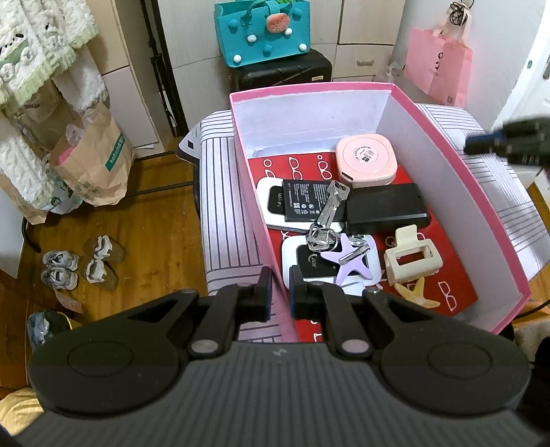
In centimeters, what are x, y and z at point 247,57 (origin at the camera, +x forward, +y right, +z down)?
(72.5, -10.1, -50.7)

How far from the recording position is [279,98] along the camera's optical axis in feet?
0.865

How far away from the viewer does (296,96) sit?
266 millimetres

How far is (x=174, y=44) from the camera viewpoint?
28.60 inches

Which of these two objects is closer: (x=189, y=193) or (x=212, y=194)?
(x=212, y=194)

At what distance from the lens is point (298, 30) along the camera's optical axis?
694 mm

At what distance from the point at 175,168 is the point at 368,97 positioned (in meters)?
1.119

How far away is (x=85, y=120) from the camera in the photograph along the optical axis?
0.725m

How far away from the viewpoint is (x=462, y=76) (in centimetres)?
65.4

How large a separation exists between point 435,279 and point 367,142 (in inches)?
7.19

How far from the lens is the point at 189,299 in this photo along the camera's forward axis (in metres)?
0.082

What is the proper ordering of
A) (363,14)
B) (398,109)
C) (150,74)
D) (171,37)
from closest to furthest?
(398,109)
(171,37)
(363,14)
(150,74)

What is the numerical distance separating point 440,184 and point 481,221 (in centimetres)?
6.8

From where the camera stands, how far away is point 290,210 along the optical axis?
26.1 cm

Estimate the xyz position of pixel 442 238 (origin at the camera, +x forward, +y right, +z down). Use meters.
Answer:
(0.245, 0.185, 0.029)

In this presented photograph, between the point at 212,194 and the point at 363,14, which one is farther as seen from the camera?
the point at 363,14

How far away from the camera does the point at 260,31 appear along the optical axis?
657mm

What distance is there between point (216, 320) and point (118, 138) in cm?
108.6

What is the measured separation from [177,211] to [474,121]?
3.728 ft

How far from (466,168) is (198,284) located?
36.01 inches

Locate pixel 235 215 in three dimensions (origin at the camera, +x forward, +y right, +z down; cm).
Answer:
(29.0, -4.9, 0.3)

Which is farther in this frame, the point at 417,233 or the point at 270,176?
the point at 270,176

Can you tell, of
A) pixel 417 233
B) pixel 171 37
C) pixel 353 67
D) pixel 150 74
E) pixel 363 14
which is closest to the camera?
pixel 417 233
